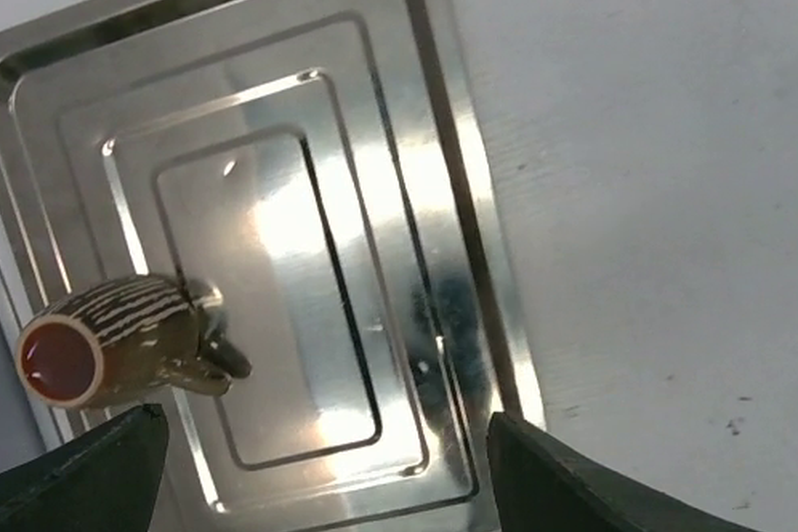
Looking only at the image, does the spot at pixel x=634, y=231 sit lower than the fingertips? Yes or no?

No

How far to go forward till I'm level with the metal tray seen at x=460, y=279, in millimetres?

155

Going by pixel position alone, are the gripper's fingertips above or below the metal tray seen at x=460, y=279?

Below

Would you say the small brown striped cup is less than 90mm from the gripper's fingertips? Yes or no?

No

